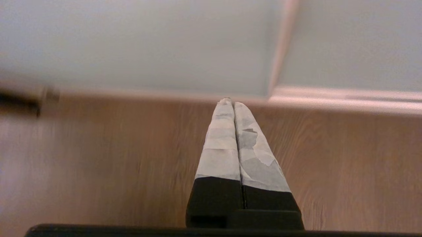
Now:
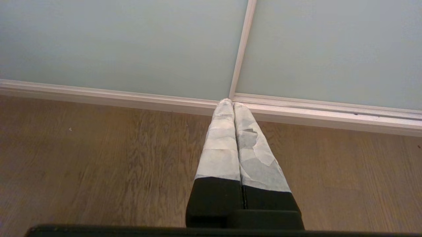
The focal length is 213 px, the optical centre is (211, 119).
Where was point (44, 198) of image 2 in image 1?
[114, 185]
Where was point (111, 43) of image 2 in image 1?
[136, 66]
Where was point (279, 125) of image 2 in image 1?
[330, 115]
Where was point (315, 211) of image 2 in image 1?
[361, 210]
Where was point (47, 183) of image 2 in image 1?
[113, 172]
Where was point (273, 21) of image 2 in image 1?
[322, 45]
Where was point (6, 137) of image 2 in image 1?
[76, 133]
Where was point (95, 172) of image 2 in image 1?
[148, 164]
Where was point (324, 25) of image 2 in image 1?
[404, 42]
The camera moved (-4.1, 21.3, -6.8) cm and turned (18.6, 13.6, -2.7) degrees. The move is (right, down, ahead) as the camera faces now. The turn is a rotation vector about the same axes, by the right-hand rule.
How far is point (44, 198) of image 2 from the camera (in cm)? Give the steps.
Same point in image 1: (114, 185)
Lens distortion: small
Corrected for the turn = (114, 185) rotated by (-18.6, -13.6, 2.7) degrees = (9, 287)
Disparity in y = 287 - 198 = 89 px
Pixels from centre = 287 - 119 = 168 px
Depth = (focal length * move down - pixels from centre * move ahead) / disparity = (213 * 21.3 - 168 * (-6.8)) / 89 = (4536.9 - (-1142.4)) / 89 = 5679.3 / 89 = 63.8 cm
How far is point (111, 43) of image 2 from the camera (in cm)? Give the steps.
Same point in image 1: (136, 66)
Lens distortion: small
Corrected for the turn = (136, 66) rotated by (-18.6, -13.6, 2.7) degrees = (77, 129)
Disparity in y = 129 - 43 = 86 px
Pixels from centre = 129 - 119 = 10 px
Depth = (focal length * move down - pixels from centre * move ahead) / disparity = (213 * 21.3 - 10 * (-6.8)) / 86 = (4536.9 - (-68)) / 86 = 4604.9 / 86 = 53.5 cm
